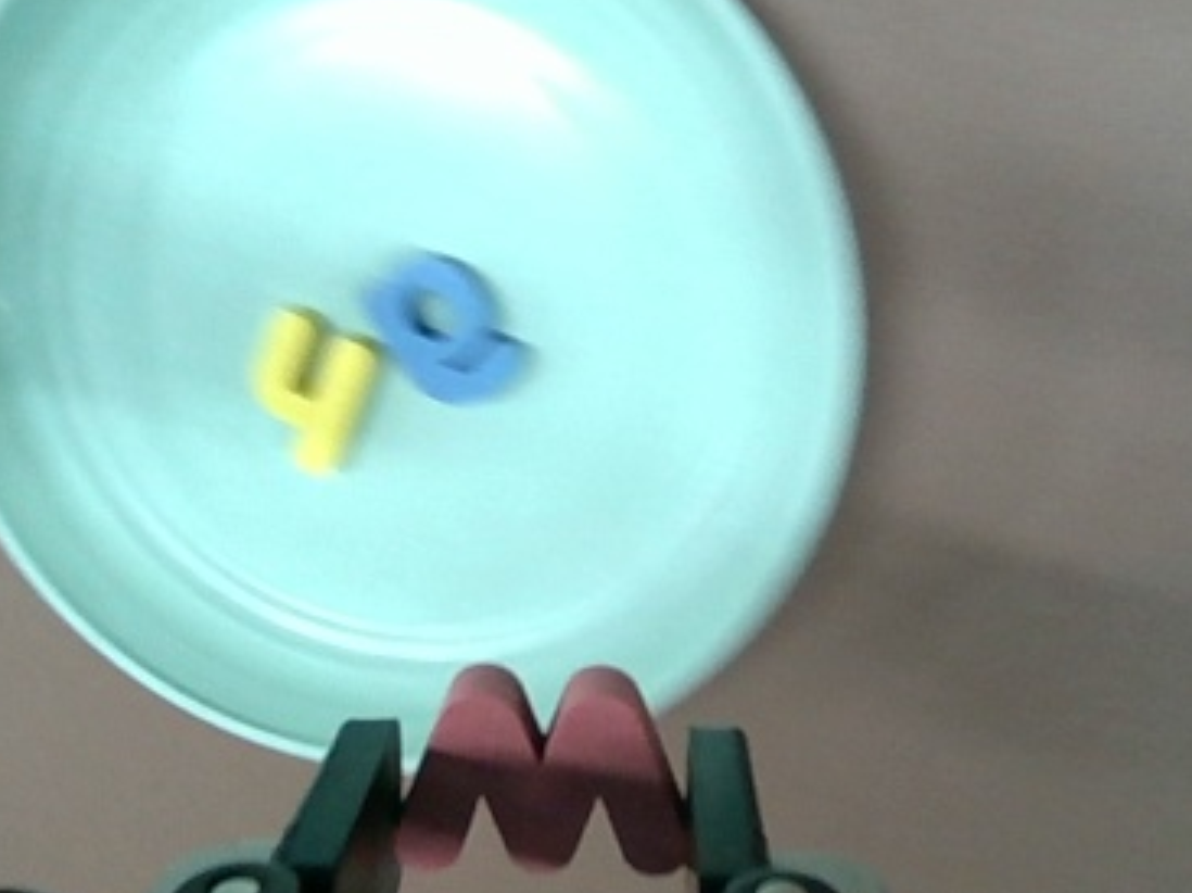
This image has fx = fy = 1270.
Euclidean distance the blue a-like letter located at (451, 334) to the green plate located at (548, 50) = 64 mm
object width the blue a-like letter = 25 mm
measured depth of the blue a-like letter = 275 mm
